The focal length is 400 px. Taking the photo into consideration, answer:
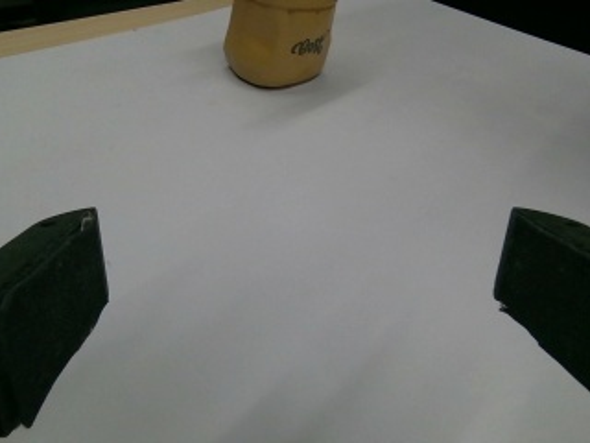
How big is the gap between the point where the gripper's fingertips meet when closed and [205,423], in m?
0.079

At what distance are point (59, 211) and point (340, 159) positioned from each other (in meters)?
0.164

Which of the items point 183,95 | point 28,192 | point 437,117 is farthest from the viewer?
point 437,117

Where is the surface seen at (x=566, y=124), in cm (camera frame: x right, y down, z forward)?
(22.4, -8.0, 34.1)

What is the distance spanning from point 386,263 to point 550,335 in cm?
12.0

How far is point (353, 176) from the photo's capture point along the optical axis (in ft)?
0.813

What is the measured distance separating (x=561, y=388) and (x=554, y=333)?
0.377 feet

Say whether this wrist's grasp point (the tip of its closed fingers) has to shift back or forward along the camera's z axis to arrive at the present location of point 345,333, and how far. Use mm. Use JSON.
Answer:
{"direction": "forward", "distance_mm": 58}

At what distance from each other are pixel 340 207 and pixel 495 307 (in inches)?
3.56

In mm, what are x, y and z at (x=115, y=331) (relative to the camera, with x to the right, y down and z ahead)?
(-71, 43, 153)

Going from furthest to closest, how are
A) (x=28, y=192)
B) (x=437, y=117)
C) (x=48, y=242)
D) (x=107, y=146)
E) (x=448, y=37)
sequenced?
(x=448, y=37) → (x=437, y=117) → (x=107, y=146) → (x=28, y=192) → (x=48, y=242)

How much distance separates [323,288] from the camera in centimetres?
18.4

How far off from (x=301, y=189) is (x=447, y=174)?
0.100m

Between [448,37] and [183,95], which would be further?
[448,37]

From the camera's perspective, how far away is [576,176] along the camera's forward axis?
0.286m

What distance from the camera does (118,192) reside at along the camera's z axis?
20.7 centimetres

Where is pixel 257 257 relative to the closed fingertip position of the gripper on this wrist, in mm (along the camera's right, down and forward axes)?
(-22, 15, 79)

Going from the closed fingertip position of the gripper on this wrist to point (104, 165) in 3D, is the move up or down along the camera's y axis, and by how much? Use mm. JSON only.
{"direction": "up", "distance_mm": 34}

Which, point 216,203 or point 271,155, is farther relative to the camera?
point 271,155

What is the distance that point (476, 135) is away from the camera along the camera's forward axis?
1.003 ft

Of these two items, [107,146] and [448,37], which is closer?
[107,146]

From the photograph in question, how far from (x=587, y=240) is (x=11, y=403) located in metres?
0.103

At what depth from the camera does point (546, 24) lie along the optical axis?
0.540 m

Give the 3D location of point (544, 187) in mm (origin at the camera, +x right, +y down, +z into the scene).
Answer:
(164, -22, 270)

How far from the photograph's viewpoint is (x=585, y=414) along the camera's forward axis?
16.2 centimetres

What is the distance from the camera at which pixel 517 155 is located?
294mm

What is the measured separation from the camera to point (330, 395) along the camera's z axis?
150mm
